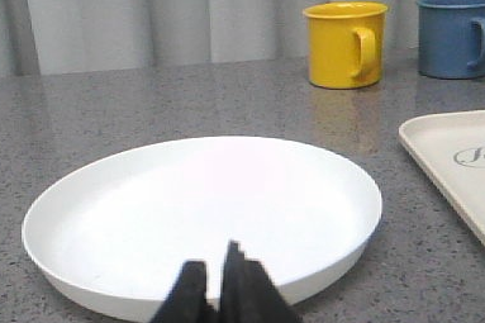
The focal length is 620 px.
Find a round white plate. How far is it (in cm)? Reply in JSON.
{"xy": [200, 217], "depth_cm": 35.4}
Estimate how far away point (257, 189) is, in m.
0.382
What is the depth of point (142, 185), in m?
0.393
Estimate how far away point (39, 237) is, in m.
0.314
